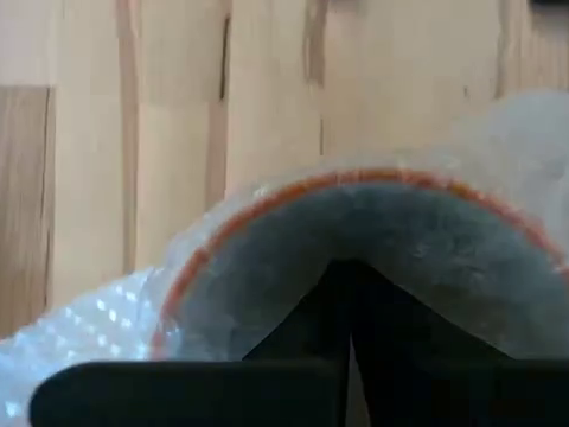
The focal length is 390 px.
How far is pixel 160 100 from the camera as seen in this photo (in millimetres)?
176

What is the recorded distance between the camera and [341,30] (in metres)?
0.160

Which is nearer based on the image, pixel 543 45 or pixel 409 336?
pixel 409 336

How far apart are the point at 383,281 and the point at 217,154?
4.23 inches

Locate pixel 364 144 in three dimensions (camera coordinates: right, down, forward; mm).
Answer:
(34, -29, 159)

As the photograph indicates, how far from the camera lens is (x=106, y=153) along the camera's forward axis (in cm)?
18.1

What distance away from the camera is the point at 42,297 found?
187mm

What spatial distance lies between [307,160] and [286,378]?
136mm

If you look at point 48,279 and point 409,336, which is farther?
point 48,279

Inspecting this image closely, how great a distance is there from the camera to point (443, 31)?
0.153 metres

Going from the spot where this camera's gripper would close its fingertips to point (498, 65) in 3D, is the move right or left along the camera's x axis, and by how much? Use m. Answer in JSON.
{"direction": "right", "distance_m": 0.067}

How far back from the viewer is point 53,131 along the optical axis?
0.186 metres

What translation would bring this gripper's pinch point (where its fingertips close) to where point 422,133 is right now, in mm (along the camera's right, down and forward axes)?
(37, -52, 47)

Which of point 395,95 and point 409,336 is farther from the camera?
point 395,95

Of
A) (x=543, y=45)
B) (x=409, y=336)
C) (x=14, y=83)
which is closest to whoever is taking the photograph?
(x=409, y=336)

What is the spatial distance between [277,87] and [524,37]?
103mm

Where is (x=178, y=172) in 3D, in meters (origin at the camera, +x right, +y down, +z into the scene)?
(-0.047, -0.018, 0.175)

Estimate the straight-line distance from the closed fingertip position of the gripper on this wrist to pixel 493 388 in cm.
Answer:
7.2

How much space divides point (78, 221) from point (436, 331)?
0.171 m

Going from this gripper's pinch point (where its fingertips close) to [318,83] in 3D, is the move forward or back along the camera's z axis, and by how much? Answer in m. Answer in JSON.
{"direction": "forward", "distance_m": 0.055}

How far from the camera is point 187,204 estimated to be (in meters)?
0.174

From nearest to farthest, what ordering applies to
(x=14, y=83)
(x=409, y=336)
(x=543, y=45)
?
(x=409, y=336) → (x=543, y=45) → (x=14, y=83)

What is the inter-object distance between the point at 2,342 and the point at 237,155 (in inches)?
5.58

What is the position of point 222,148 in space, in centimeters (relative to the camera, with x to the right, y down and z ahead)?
(-2.7, -2.8, 17.1)

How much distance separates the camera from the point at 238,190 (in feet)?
0.554

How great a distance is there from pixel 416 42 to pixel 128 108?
0.423ft

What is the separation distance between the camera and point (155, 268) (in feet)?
0.579
